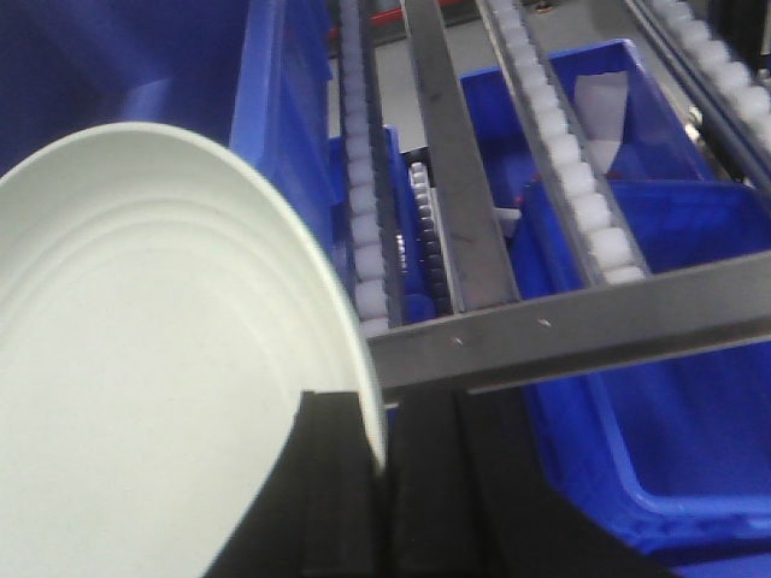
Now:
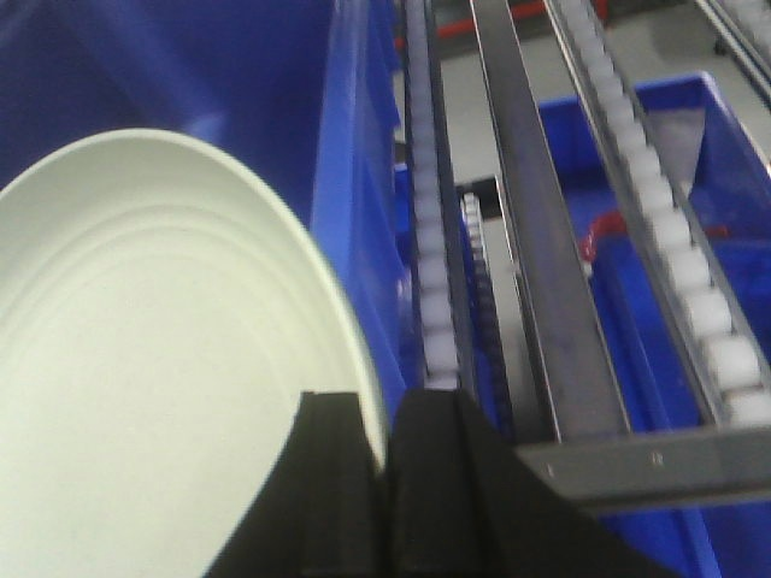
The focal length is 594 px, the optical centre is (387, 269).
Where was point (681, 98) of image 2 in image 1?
[605, 63]
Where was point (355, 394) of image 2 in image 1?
on the gripper
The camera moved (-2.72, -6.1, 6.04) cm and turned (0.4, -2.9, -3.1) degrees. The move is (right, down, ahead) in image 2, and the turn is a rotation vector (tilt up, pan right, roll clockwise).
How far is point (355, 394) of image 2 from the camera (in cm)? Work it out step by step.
Match in image 1: it moves with the camera, so can't triangulate
Depth by eye ≈ 10.7 cm
